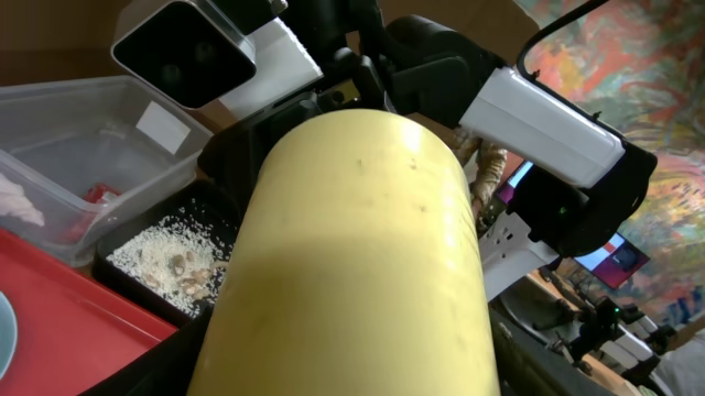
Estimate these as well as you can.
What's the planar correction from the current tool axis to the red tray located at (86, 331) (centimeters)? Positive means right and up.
-27.3, -20.9
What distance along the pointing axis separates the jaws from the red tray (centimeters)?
19.3
